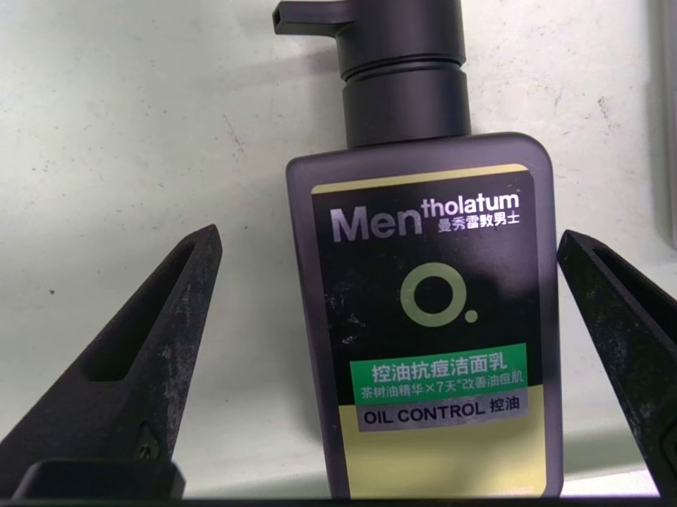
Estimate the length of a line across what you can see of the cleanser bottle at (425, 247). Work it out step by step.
True span ≈ 6.2 cm
Edges: (297, 259), (555, 236)
Span in the image = sqrt((555 - 297)^2 + (259 - 236)^2) = 259 px
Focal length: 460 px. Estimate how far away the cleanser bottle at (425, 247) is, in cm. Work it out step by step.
Distance from the camera = focal length * true span / span in the image = 460 * 6.2 / 259 = 11.0 cm
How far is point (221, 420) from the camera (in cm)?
15.4
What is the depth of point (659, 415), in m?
0.082
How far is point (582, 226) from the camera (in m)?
0.142
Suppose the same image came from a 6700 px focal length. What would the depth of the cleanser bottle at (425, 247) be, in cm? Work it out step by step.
Distance from the camera = focal length * true span / span in the image = 6700 * 6.2 / 259 = 160.4 cm
